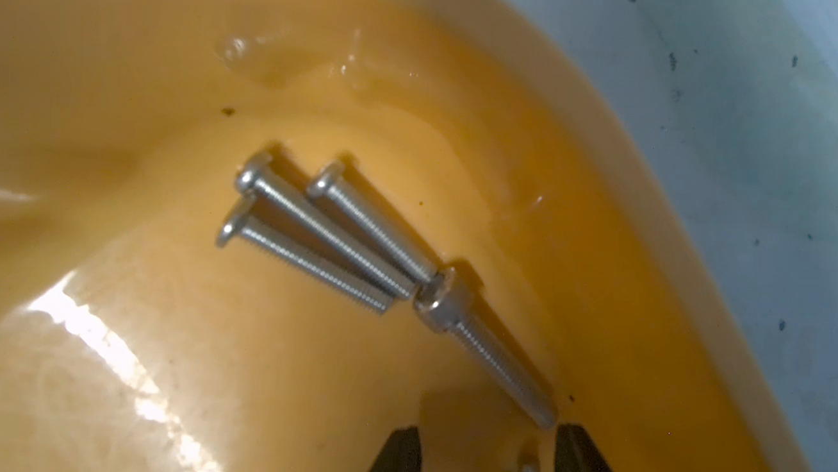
What's the horizontal offset of the screw located at (x=259, y=180) from the tool tip in this view?
a: left by 46 mm
b: right by 46 mm
a
Moving forward 8 mm along where it's aimed, does the hand stay short of the screw located at (x=259, y=180)?
a: Yes
b: No
a
